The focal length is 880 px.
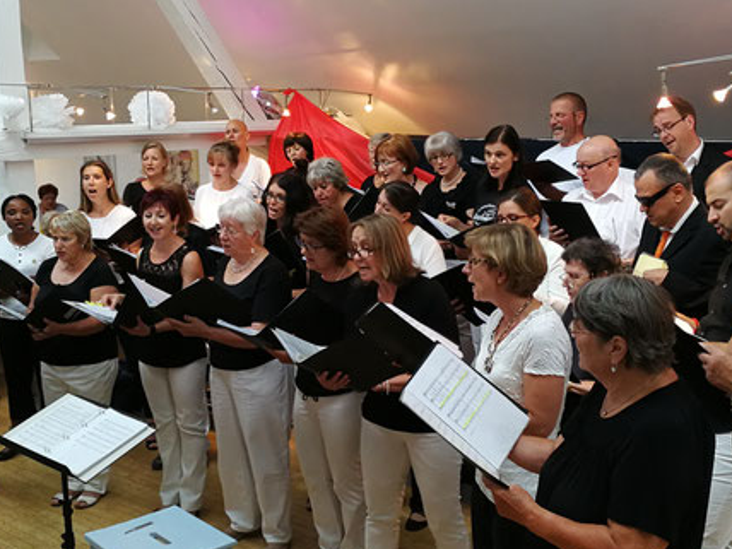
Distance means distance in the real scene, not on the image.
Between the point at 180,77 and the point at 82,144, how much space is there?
12.4ft

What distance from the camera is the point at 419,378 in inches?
78.8

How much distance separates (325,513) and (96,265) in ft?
5.65

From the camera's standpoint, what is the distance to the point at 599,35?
700 cm

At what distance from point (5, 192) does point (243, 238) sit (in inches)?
137

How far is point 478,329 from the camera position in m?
4.38

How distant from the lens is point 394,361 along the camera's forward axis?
266 centimetres

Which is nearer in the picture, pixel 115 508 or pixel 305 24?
pixel 115 508

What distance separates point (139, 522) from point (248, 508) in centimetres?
122

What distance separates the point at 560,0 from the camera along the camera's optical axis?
6.89m

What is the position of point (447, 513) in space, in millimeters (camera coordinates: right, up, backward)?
(292, -860, -3135)

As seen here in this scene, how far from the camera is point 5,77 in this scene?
649 centimetres

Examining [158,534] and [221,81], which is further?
[221,81]

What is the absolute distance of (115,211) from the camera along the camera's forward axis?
17.7 ft

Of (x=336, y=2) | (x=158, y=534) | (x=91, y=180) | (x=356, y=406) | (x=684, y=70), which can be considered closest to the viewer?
(x=158, y=534)

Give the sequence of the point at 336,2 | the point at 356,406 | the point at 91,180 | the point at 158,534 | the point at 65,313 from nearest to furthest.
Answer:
1. the point at 158,534
2. the point at 356,406
3. the point at 65,313
4. the point at 91,180
5. the point at 336,2

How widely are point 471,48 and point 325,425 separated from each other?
17.3 feet

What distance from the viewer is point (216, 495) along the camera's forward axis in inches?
181

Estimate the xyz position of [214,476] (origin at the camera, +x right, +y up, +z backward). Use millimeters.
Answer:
(-842, -1124, -4887)

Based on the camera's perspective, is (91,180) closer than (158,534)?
No

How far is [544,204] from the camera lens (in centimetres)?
359

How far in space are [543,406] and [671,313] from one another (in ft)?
2.19

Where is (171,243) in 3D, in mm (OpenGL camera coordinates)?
(-928, 147, -4211)
